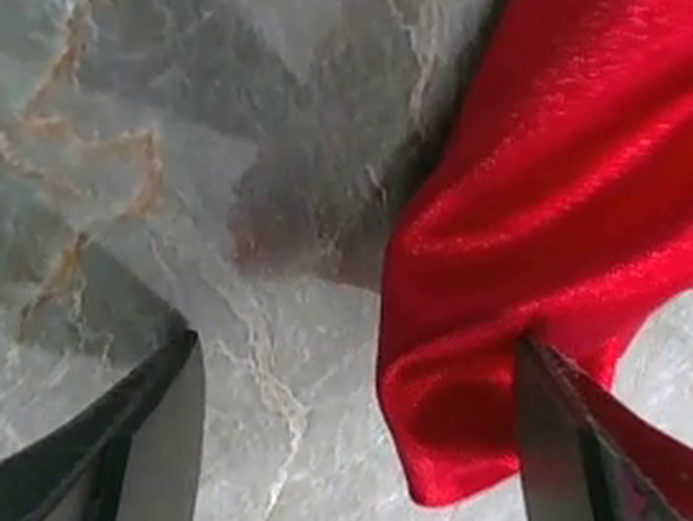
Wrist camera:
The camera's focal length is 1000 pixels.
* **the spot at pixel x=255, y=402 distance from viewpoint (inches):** 6.9
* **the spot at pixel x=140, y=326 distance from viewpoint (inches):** 5.6
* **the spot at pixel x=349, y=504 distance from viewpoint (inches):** 9.2
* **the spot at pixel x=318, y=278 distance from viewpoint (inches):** 6.4
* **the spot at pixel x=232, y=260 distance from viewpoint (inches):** 5.7
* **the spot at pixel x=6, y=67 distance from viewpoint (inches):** 4.0
